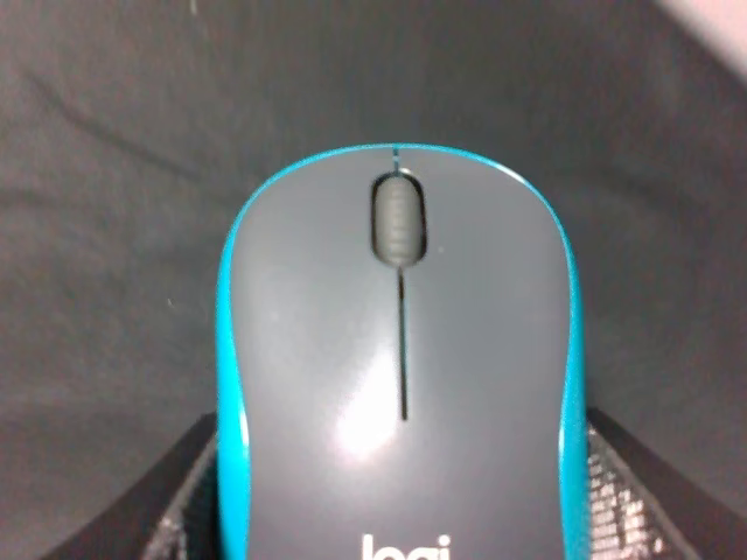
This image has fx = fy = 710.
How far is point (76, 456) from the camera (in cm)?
16.3
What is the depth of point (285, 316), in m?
0.10
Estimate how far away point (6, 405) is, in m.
0.16
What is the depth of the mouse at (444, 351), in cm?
10.6
